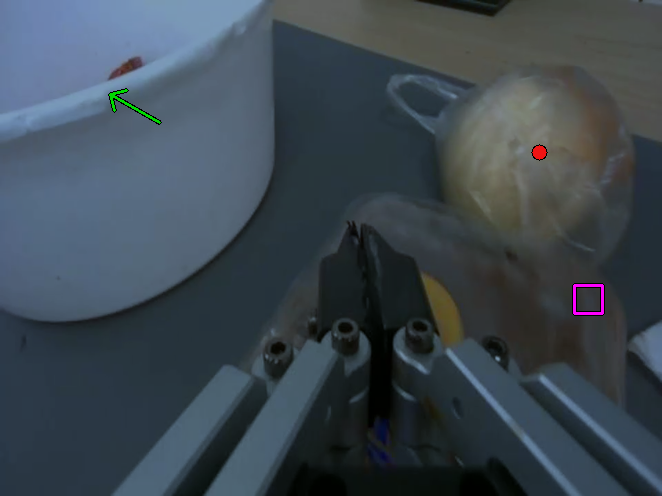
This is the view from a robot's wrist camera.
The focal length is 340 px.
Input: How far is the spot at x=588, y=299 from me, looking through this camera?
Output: The camera is 15.4 cm from the spot at x=588, y=299.
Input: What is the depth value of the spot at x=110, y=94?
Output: Around 11.0 cm.
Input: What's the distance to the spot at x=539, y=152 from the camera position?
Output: 15.5 cm from the camera.
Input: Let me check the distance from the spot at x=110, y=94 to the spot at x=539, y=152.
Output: 17.6 cm or so.
